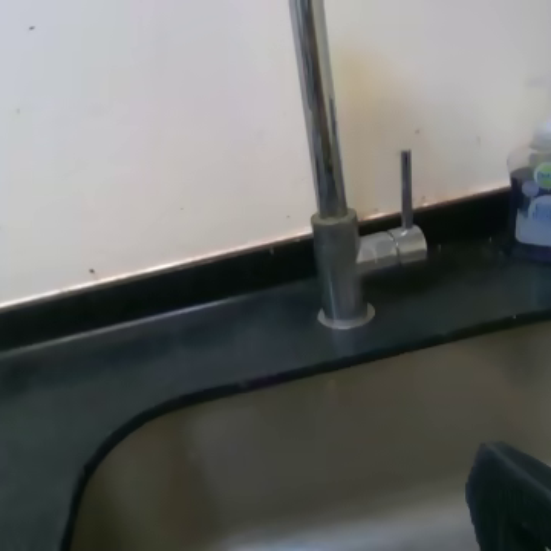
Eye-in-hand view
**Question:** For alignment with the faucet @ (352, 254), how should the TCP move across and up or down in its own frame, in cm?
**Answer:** right by 9.0 centimetres, down by 8.7 centimetres

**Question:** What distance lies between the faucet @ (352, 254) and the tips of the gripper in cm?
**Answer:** 29.6 centimetres

